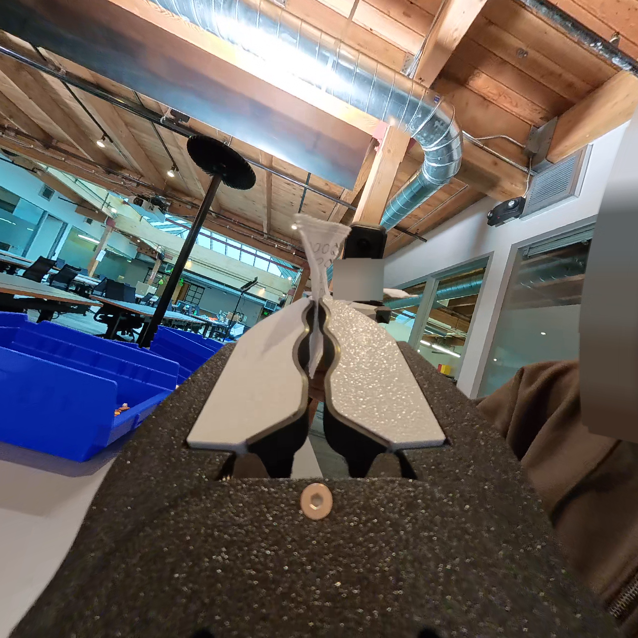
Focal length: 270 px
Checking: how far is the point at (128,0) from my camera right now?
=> around 1.83 m
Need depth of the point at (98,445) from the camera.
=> around 0.33 m
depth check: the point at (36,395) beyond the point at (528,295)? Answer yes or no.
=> no
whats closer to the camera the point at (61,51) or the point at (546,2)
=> the point at (546,2)
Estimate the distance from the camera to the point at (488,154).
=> around 2.21 m
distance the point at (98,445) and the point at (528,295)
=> around 2.56 m
